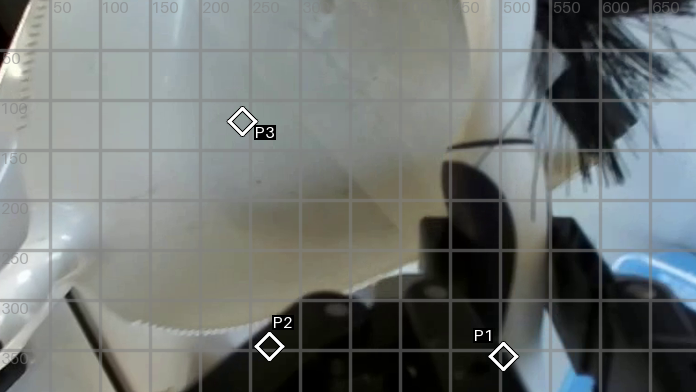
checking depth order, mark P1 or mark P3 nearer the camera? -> mark P1
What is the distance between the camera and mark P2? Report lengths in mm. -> 110
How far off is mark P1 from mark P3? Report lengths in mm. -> 235
